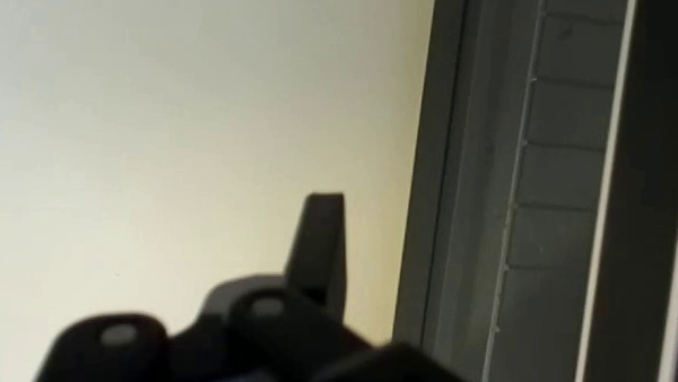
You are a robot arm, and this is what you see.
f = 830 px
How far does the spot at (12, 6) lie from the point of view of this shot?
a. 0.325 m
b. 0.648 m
a. 0.325 m
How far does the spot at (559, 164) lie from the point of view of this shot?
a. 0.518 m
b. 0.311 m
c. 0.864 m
b. 0.311 m
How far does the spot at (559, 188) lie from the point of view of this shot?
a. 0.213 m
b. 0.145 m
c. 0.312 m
c. 0.312 m
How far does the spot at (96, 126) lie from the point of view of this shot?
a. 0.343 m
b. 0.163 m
a. 0.343 m
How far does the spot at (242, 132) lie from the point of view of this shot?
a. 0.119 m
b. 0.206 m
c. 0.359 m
c. 0.359 m
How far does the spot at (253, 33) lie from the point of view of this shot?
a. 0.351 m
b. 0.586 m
a. 0.351 m
